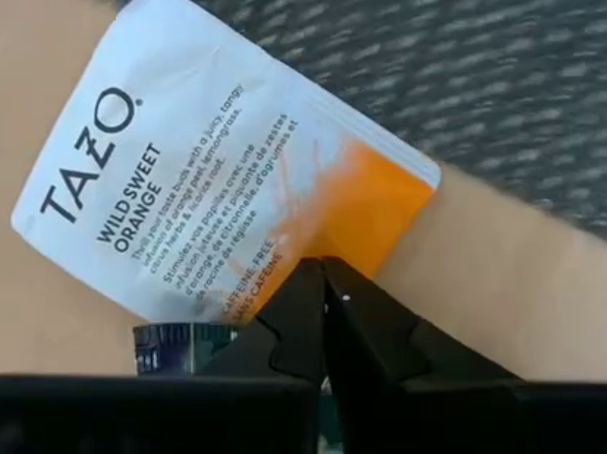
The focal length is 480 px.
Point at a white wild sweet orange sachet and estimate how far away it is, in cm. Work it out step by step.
Position in the image: (214, 182)
Edge pixels: (137, 314), (297, 72)
Apparent size = sqrt((297 - 137)^2 + (314 - 72)^2) = 290 px
Real size: about 6.9 cm
Distance = focal length * real size / apparent size = 480 * 6.9 / 290 = 11.4 cm
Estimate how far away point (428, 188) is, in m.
0.11
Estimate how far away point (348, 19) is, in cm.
10.7
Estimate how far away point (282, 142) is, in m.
0.11
